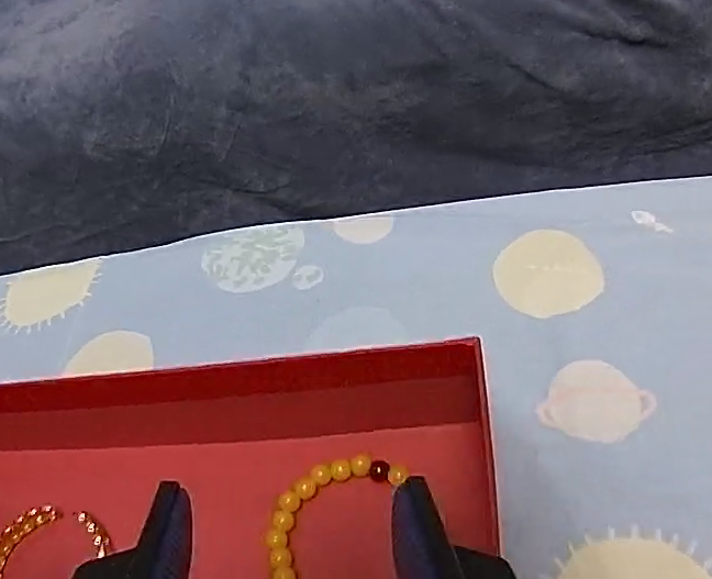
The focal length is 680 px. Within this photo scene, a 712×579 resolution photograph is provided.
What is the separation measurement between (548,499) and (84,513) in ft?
0.576

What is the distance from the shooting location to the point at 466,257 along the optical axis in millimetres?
295

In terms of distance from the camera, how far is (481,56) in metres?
0.665

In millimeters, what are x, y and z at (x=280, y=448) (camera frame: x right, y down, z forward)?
(-28, 59, 249)

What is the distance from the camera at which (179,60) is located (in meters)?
0.686

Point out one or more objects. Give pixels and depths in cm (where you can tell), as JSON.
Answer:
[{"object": "bead bracelet", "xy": [336, 559]}, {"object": "bangle", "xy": [45, 559]}, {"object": "red tray", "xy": [199, 383], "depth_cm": 22.8}]

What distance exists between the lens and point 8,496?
0.257 metres

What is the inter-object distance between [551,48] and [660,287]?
47.4 centimetres

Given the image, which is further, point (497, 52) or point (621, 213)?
point (497, 52)

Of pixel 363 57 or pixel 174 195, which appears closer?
pixel 363 57

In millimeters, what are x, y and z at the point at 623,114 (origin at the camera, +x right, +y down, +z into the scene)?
(294, -193, 690)

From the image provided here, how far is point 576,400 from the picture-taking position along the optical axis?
0.238 metres

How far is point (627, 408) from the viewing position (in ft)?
0.758

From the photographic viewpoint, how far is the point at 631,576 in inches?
7.53

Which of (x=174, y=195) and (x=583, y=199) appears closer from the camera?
(x=583, y=199)

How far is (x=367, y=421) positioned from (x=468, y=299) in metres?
0.072

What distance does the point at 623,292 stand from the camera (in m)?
0.265

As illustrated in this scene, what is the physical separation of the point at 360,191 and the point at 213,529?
581 millimetres
